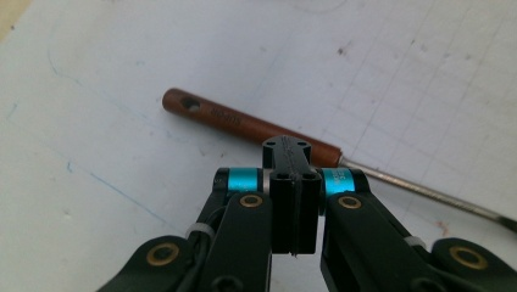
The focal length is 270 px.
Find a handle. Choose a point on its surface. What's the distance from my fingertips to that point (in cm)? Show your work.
Where the fingertips would meet: at (281, 163), depth ≈ 11.4 cm
Handle: at (183, 104), depth ≈ 17.8 cm
Ahead = object depth - fingertip depth = 17.8 - 11.4 = 6.4 cm
Right of the fingertips ≈ -6.0 cm
Down from the fingertips ≈ -3.6 cm
Distance = √(ahead² + right² + down²) = √(6.4² + (-6.0)² + (-3.6)²) = 9.5 cm
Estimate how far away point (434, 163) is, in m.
0.176
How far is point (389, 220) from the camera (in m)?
0.060
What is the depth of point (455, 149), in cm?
17.7
